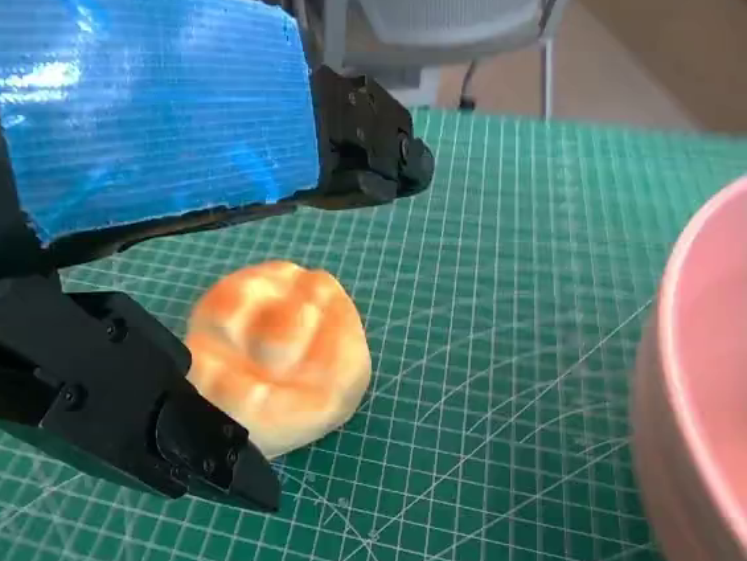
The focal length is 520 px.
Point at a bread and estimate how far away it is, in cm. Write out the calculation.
Position in the image: (275, 336)
Edge pixels: (215, 283), (350, 417)
Apparent size = √((350 − 215)² + (417 − 283)²) = 190 px
Real size ≈ 7.5 cm
Distance = focal length × real size ÷ apparent size = 520 × 7.5 ÷ 190 = 20.5 cm
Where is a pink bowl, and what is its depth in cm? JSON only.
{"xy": [692, 483], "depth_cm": 10.8}
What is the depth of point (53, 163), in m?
0.056
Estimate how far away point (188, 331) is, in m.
0.201
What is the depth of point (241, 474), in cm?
10.5
